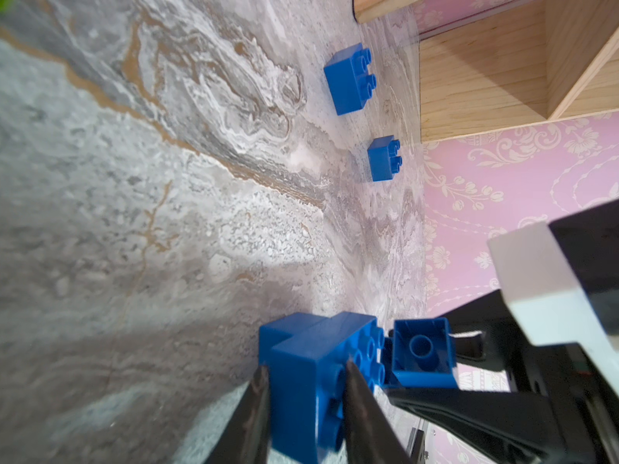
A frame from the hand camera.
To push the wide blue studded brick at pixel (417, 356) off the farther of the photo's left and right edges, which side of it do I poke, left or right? Right
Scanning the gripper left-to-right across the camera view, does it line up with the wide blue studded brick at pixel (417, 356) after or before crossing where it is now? After
